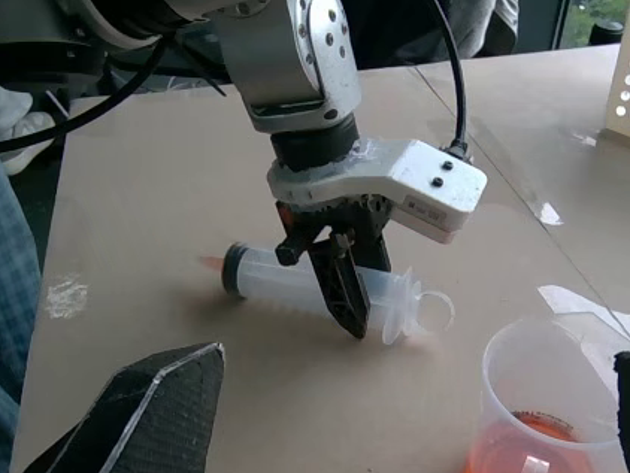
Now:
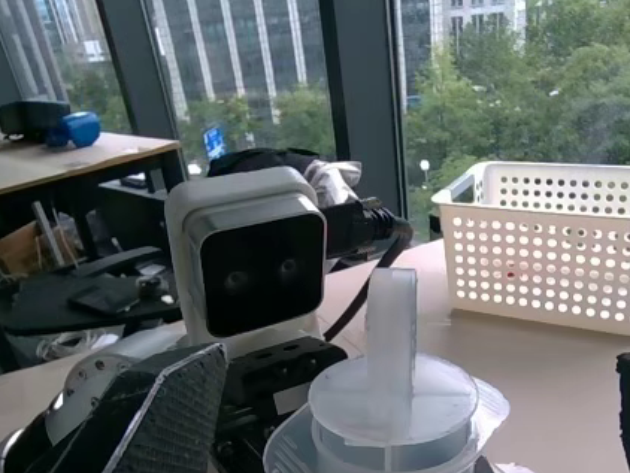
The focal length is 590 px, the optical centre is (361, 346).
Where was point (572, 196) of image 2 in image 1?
out of view
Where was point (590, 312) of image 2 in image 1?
out of view
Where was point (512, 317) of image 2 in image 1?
out of view
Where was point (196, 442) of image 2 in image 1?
on the gripper
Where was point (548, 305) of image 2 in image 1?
out of view
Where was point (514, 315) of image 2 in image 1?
out of view
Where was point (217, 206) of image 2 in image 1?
out of view
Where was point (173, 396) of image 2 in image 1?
on the gripper
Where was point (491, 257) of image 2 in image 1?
out of view
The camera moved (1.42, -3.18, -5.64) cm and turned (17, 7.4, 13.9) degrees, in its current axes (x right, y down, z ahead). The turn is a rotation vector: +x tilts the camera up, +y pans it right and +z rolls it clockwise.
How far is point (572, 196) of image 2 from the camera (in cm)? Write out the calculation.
Same point in image 1: out of view, so can't triangulate
Depth ≈ 71.0 cm
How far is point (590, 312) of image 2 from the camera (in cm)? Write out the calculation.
Same point in image 1: out of view, so can't triangulate
Depth ≈ 61.2 cm
